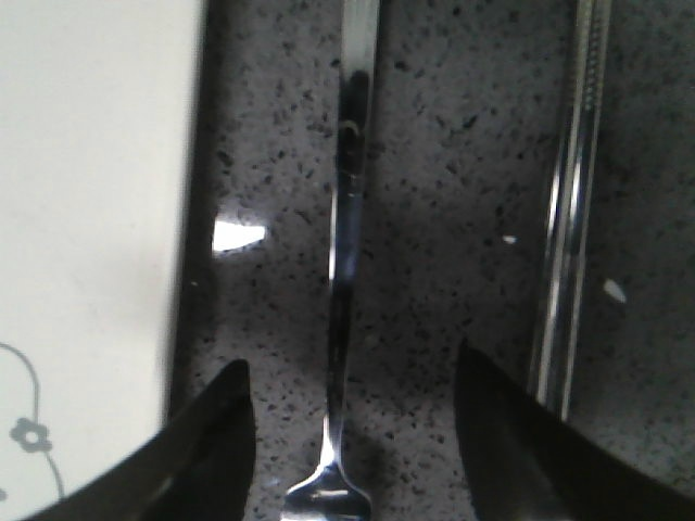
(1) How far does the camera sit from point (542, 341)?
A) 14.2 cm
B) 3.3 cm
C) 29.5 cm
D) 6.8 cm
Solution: A
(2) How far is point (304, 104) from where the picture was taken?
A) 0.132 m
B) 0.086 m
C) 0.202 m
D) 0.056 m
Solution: A
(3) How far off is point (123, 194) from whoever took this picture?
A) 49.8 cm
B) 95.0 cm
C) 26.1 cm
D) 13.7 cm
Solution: D
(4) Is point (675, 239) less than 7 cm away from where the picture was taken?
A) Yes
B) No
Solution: B
